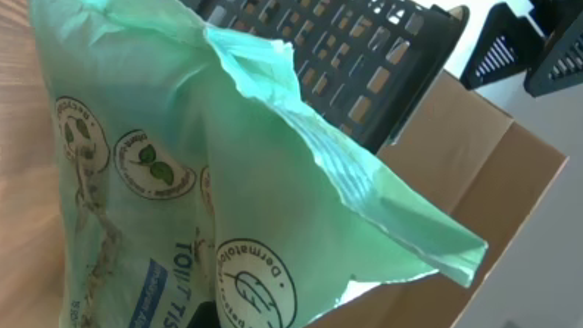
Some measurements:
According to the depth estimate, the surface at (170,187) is 9.0 cm from the camera.
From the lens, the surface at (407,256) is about 7.0 cm away.
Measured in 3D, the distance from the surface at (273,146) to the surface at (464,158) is 101.0 cm.
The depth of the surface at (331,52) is 51.2 cm.
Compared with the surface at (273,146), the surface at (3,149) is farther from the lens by 25.8 cm.
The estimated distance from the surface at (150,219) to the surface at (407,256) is 5.1 cm.
